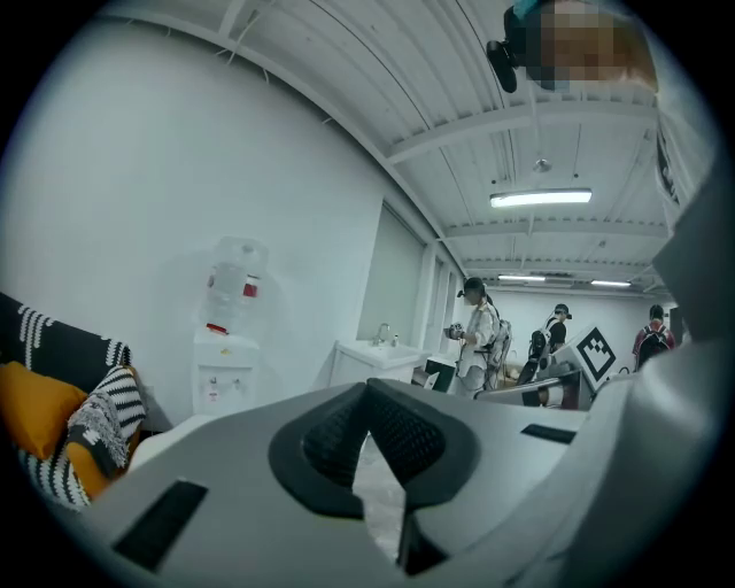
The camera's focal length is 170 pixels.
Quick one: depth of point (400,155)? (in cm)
146.5 centimeters
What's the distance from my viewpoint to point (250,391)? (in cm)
68.2 centimeters
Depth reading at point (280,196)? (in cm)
102.0 centimeters
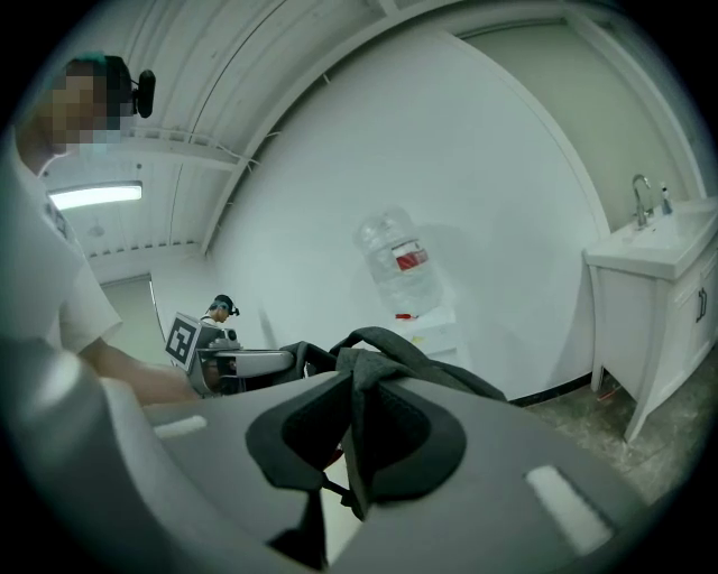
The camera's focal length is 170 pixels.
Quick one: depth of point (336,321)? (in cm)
118.9 centimeters
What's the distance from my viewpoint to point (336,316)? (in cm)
118.2 centimeters
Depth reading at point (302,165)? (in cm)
109.3 centimeters
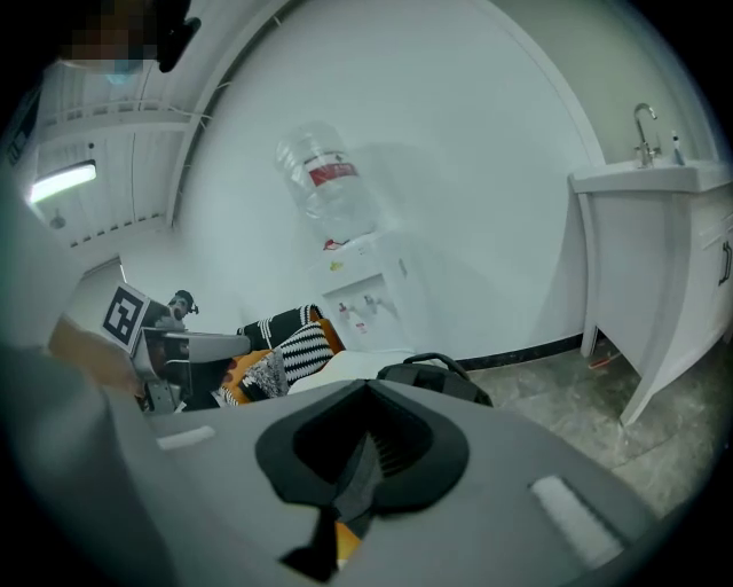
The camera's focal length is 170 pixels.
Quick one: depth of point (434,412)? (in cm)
6.5 centimeters
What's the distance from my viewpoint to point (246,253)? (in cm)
119.6 centimeters
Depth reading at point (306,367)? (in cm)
81.1 centimeters
